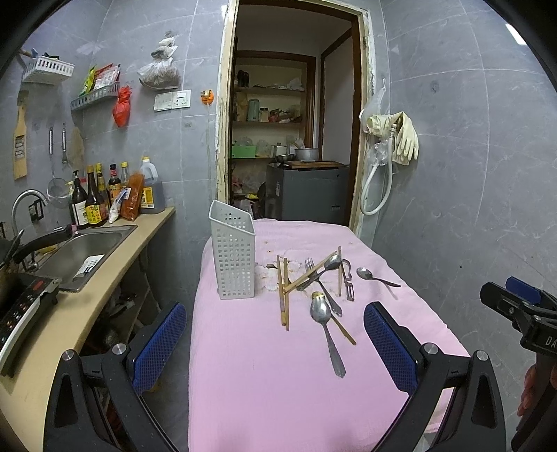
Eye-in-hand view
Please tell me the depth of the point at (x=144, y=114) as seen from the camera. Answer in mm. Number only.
706

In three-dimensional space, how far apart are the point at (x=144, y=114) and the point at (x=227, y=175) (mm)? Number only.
518

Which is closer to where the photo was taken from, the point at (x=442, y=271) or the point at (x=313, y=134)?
point at (x=442, y=271)

